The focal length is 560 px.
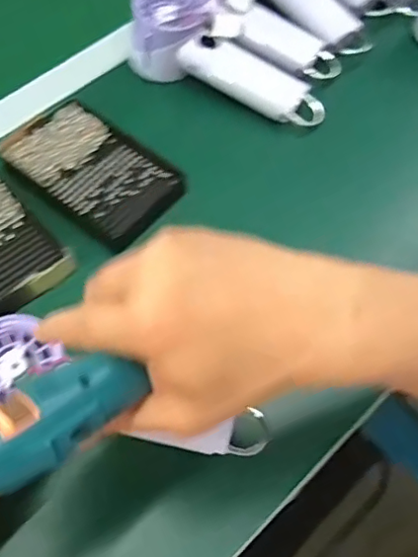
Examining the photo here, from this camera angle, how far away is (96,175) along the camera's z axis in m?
0.48

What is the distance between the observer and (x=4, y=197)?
45.7cm

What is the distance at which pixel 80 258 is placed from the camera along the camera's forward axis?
0.43 meters

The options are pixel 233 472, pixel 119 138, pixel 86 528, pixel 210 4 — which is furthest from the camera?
pixel 210 4

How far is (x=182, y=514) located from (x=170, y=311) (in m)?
0.27

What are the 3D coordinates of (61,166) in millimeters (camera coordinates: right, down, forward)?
(-127, -96, 479)

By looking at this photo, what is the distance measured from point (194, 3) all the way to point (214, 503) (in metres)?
0.45

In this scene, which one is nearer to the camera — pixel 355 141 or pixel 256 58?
pixel 256 58

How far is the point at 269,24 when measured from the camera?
0.57 m

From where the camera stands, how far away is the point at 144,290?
0.23 meters

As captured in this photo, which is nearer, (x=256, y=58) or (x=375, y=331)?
(x=375, y=331)

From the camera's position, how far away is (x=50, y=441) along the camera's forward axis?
219 millimetres

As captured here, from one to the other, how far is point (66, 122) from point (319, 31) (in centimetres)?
28.2

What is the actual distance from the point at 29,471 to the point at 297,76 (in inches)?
18.51

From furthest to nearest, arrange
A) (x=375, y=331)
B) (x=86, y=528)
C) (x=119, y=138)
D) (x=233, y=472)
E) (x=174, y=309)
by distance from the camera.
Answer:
(x=119, y=138) > (x=233, y=472) > (x=86, y=528) > (x=375, y=331) > (x=174, y=309)

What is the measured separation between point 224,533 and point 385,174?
16.90 inches

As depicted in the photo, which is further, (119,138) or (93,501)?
(119,138)

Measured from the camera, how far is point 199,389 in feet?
0.80

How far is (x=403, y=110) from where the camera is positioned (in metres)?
0.61

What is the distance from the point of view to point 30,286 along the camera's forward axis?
416 mm

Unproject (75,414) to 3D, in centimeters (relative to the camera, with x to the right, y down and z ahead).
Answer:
(-5.7, 5.8, 22.9)

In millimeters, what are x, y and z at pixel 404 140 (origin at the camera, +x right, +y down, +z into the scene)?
(207, -145, 625)

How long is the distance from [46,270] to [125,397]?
0.20 meters
